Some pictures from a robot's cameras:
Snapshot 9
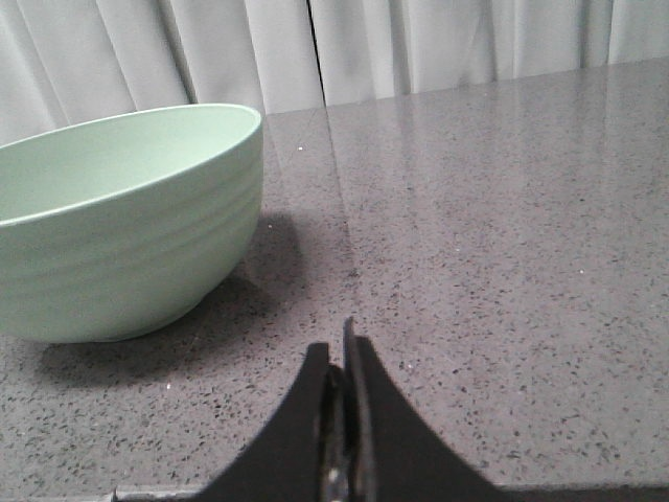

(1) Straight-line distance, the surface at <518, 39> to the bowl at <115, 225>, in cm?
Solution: 63.7 cm
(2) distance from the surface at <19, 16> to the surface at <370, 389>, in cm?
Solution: 86.0 cm
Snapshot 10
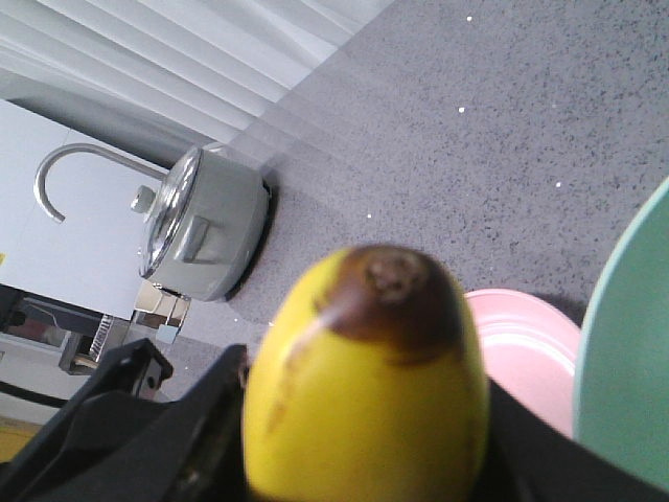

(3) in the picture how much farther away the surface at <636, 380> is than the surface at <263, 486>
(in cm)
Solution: 10.4 cm
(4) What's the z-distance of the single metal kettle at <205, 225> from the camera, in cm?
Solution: 79.6 cm
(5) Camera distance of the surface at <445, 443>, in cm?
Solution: 6.9 cm
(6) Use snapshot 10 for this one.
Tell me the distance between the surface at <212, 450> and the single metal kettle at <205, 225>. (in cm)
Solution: 73.9 cm
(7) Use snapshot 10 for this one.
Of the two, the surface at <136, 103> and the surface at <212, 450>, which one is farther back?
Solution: The surface at <136, 103>
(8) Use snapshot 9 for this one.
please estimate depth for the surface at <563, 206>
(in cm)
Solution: 35.0 cm
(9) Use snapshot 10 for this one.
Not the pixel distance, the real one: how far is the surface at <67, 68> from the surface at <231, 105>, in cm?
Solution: 39.1 cm
